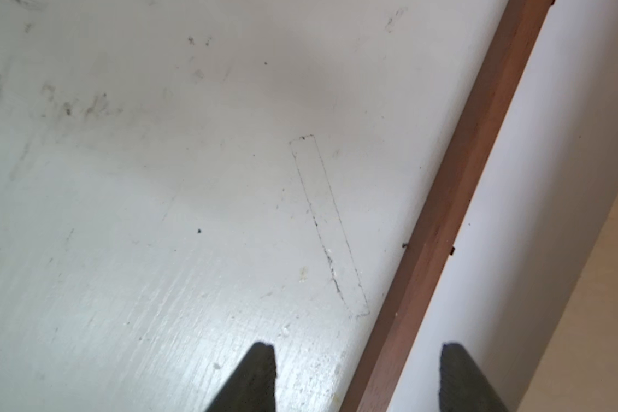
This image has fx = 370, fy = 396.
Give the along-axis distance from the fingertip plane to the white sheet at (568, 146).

The white sheet at (568, 146) is 13.1 centimetres ahead.

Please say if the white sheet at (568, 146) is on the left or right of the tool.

I'm going with right.

